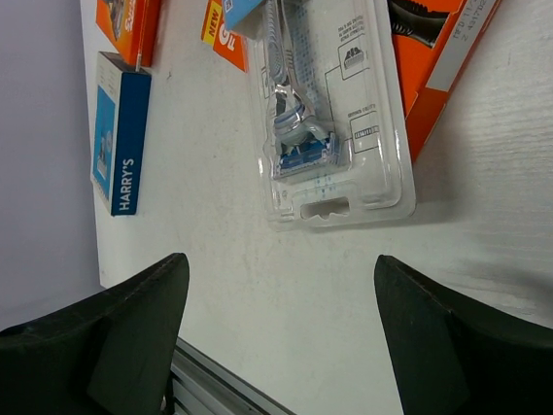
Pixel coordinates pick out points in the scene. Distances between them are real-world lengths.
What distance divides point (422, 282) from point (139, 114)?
0.430m

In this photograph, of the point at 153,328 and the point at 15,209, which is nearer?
the point at 153,328

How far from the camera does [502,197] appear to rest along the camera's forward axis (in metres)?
0.148

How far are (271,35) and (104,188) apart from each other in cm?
40.9

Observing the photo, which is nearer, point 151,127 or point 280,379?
point 280,379

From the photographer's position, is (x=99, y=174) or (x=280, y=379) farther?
(x=99, y=174)

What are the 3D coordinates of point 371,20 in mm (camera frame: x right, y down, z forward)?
(40, -79, 160)

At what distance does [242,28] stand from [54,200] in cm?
65.7

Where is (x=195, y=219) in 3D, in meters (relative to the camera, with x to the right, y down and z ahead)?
(-0.079, 0.011, 0.376)

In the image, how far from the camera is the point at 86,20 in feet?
2.256

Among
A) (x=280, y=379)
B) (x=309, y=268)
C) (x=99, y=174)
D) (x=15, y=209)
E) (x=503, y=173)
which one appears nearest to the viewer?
(x=503, y=173)

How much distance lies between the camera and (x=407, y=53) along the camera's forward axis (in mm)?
150

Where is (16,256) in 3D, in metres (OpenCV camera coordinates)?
(-0.470, 0.088, 0.690)

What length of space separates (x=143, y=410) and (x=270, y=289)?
180 millimetres

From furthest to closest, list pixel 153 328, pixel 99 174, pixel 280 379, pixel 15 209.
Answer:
pixel 15 209
pixel 99 174
pixel 280 379
pixel 153 328

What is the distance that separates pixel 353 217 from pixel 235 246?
0.515 ft

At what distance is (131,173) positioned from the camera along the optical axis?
49.3cm

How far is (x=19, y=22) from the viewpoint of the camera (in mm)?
695

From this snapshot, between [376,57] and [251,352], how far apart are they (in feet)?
0.792

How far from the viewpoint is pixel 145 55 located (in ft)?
1.409

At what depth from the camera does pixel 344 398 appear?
8.89 inches

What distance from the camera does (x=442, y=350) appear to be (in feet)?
0.272

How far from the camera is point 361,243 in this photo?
0.682 ft
